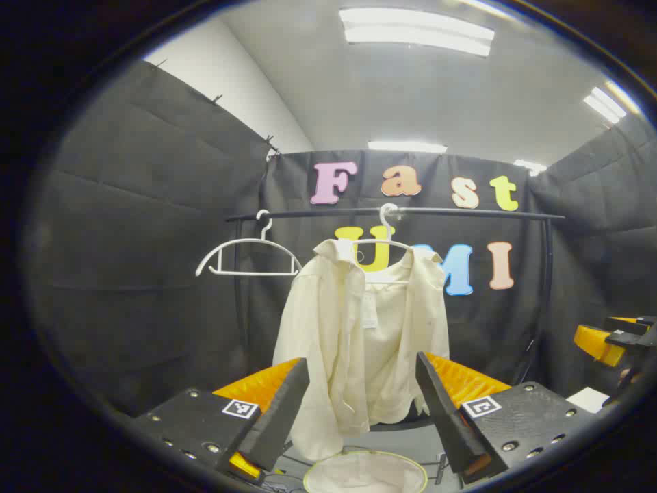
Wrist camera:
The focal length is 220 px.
**Compare point (x=391, y=376) with point (x=543, y=274): which one is closer to the camera?**
point (x=391, y=376)

**what depth is point (x=437, y=296) at**
about 444 millimeters

**Give the depth of point (x=207, y=150) relative to the camera.**
about 962 millimeters

**Seen from the camera, which is farther off, point (x=397, y=157) or point (x=194, y=168)?**
point (x=397, y=157)

**Please compute the straight-line distance between point (x=207, y=150) and point (x=397, y=157).**
about 1165 millimeters

**what depth is point (x=233, y=263) at**
about 1158 millimeters

**how far is it point (x=437, y=296) to point (x=194, y=168)**
about 1198 millimeters

